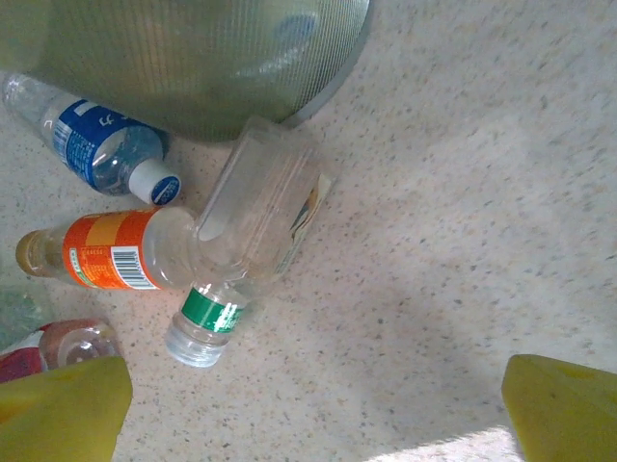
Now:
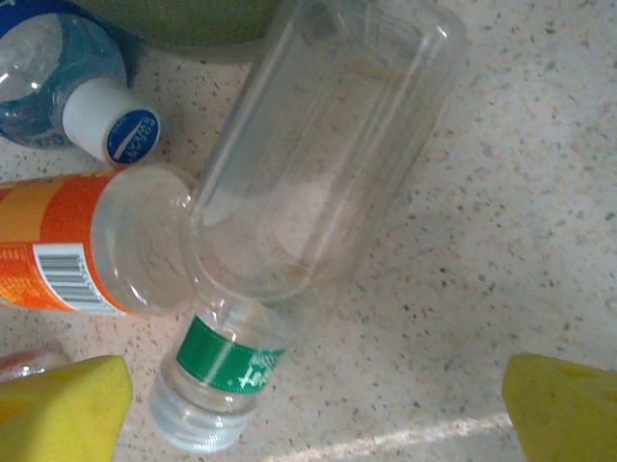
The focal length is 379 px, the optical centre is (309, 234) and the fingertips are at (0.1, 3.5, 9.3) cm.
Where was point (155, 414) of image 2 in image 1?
[170, 344]
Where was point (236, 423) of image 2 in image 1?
[215, 350]
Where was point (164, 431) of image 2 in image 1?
[174, 354]
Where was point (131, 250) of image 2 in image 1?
[162, 252]
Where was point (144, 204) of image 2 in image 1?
[169, 228]
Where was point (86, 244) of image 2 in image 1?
[139, 247]
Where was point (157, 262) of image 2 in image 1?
[175, 259]
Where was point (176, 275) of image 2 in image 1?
[184, 266]
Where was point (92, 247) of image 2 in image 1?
[142, 249]
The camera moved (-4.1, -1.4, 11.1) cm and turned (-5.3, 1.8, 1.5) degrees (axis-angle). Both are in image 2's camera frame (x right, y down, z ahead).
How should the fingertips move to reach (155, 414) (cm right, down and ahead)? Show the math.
Same point in image 1: (170, 344)
Lens distortion: small
Corrected for the turn = (170, 344) rotated by (5.3, -1.8, -1.5) degrees = (162, 312)
Parallax in y = 312 - 414 = -102 px
Pixels from centre = 312 - 234 = 78 px
Depth = (focal length × move down - pixels from centre × move ahead) / parallax = (379 × (-1.4) - 78 × 11.1) / (-102) = (-530.6 - 865.8) / (-102) = -1396.4 / (-102) = 13.7 cm
Right of the camera = (x - centre x) × depth / focal length = (155 - 309) × 13.7 / 379 = -5.6 cm
Down from the camera = (y - centre y) × depth / focal length = (414 - 234) × 13.7 / 379 = 6.5 cm
Offset = (right, down, depth) - fingertips = (-5.6, 6.5, 13.7) - (0.1, 3.5, 9.3) = (-5.7, 3.0, 4.4) cm
Between the fingers? no
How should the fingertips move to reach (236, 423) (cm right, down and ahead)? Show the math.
Same point in image 1: (215, 350)
Lens distortion: small
Corrected for the turn = (215, 350) rotated by (5.3, -1.8, -1.5) degrees = (207, 316)
Parallax in y = 316 - 423 = -107 px
Pixels from centre = 316 - 234 = 82 px
Depth = (focal length × move down - pixels from centre × move ahead) / parallax = (379 × (-1.4) - 82 × 11.1) / (-107) = (-530.6 - 910.2) / (-107) = -1440.8 / (-107) = 13.5 cm
Right of the camera = (x - centre x) × depth / focal length = (236 - 309) × 13.5 / 379 = -2.6 cm
Down from the camera = (y - centre y) × depth / focal length = (423 - 234) × 13.5 / 379 = 6.7 cm
Offset = (right, down, depth) - fingertips = (-2.6, 6.7, 13.5) - (0.1, 3.5, 9.3) = (-2.7, 3.2, 4.2) cm
Between the fingers? no
